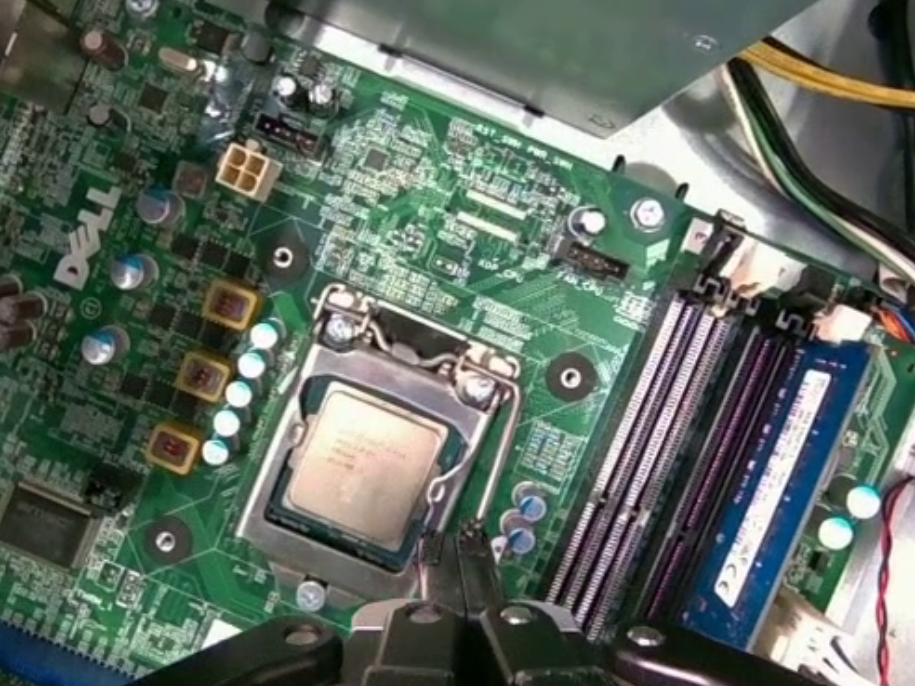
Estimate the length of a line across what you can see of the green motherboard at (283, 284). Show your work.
Physical size ≈ 15.9 cm
Endpoints: (125, 672), (370, 73)
Size in pixels = sqrt((370 - 125)^2 + (672 - 73)^2) = 647 px
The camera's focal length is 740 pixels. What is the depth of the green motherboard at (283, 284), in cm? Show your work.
Depth = focal length * physical size / size in pixels = 740 * 15.9 / 647 = 18.2 cm
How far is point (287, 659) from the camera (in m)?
0.091
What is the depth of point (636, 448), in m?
0.172
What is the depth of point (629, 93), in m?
0.147
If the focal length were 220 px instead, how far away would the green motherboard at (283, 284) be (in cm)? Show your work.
Depth = focal length * physical size / size in pixels = 220 * 15.9 / 647 = 5.4 cm
